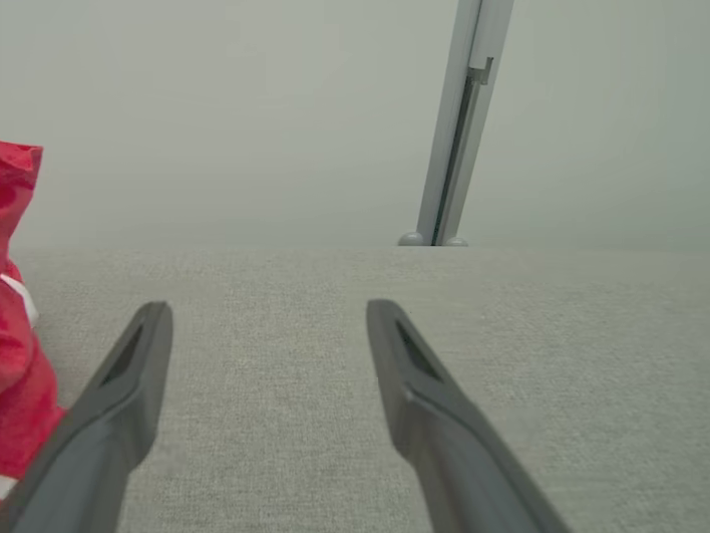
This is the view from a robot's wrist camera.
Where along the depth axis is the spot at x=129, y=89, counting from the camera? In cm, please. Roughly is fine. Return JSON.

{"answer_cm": 65}

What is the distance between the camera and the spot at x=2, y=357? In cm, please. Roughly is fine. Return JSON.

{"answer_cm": 16}

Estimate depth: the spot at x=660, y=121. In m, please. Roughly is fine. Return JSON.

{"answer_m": 0.77}

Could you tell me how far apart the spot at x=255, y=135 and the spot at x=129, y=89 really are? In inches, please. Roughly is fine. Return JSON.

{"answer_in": 7}

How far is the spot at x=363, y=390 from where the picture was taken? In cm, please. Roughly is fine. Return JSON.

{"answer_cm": 28}

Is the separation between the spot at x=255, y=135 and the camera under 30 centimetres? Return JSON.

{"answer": false}

